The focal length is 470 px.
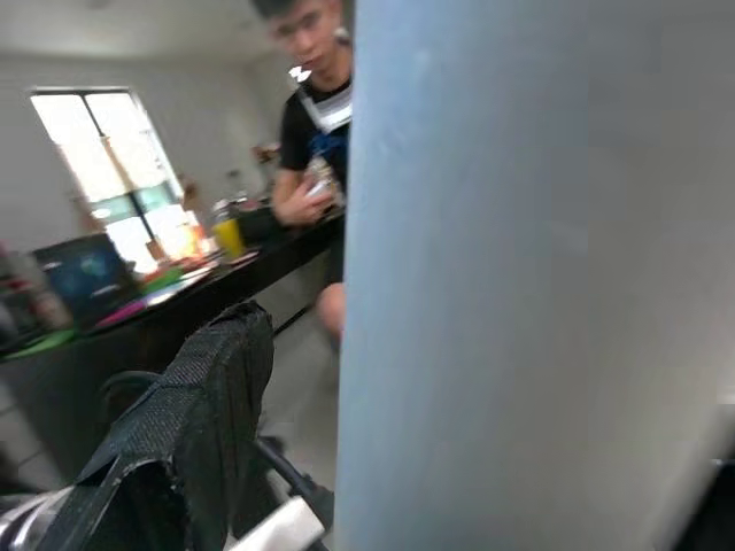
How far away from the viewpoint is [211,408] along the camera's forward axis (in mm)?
73

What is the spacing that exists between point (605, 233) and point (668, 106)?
1.1cm

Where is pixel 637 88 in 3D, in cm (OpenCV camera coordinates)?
(3.6, -2.5, 6.1)

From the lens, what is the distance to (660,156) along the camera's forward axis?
0.038 meters

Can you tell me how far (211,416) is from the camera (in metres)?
0.071

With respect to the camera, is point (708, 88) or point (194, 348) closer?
point (708, 88)

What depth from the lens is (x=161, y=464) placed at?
6.0 centimetres

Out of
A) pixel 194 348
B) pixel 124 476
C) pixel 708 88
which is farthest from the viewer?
pixel 194 348

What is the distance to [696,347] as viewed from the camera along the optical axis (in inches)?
1.78

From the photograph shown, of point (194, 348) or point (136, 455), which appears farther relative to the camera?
point (194, 348)

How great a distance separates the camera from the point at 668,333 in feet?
0.139

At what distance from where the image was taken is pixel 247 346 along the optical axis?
87mm

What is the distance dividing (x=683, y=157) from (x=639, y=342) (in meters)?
0.018

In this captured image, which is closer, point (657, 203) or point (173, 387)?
point (657, 203)

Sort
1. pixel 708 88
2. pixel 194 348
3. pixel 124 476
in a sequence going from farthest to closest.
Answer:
pixel 194 348 > pixel 124 476 > pixel 708 88

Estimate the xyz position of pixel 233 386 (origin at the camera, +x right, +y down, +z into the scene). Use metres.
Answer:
(-0.023, 0.020, 0.080)

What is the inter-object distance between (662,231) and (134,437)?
6.8 cm

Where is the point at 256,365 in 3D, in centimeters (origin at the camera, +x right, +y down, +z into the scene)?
(-2.2, 1.8, 9.1)

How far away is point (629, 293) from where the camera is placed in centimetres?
4.0

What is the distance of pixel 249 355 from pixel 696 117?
0.076 metres

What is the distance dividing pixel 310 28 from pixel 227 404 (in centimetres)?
103.4

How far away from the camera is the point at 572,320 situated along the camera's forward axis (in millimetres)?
41
